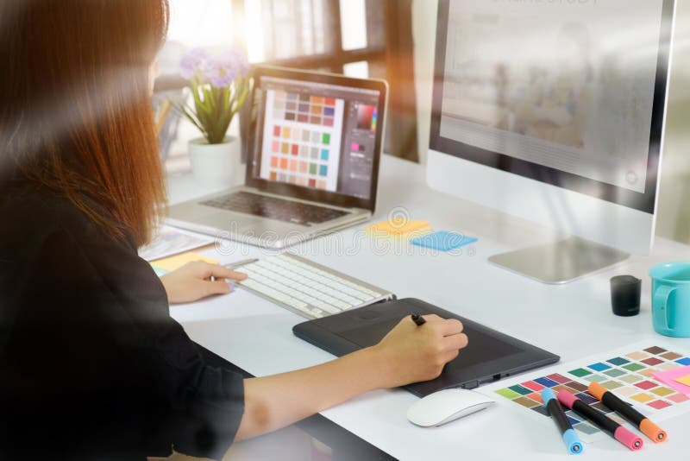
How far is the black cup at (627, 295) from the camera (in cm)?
247.7
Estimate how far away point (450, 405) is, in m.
2.21
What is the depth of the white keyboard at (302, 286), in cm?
263.1
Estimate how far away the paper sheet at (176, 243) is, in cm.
288.9
